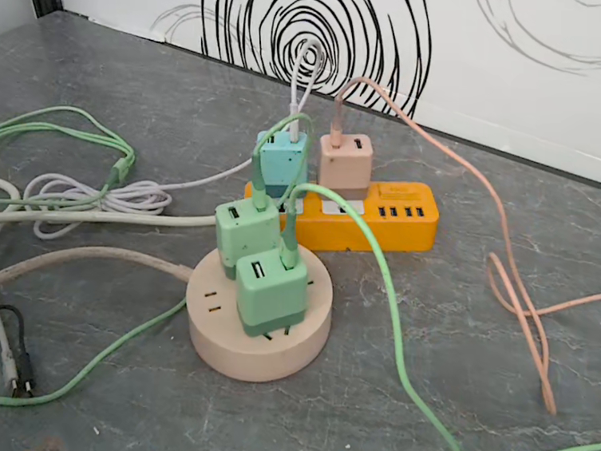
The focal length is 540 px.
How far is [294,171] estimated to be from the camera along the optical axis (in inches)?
16.49

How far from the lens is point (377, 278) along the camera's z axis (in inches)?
16.54

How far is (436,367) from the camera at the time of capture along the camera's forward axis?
0.364 m

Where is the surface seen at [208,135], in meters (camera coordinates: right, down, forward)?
(-0.095, -0.088, 0.555)

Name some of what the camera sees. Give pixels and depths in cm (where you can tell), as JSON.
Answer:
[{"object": "orange strip", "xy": [385, 225]}, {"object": "round pink socket hub", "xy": [262, 345], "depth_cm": 33.8}]

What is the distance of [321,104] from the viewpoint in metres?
0.612

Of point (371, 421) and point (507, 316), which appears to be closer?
point (371, 421)

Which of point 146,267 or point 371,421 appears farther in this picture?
point 146,267

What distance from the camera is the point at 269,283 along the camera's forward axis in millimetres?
313

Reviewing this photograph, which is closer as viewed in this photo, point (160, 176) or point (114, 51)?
point (160, 176)

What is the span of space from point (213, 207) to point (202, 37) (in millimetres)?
346

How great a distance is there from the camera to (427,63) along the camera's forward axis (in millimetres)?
589

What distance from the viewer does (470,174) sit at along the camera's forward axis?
0.522 meters

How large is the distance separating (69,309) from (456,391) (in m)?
0.273

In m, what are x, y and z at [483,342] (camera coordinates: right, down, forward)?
(0.130, 0.078, 0.381)

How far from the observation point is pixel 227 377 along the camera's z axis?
13.94 inches

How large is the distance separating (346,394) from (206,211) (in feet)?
0.662
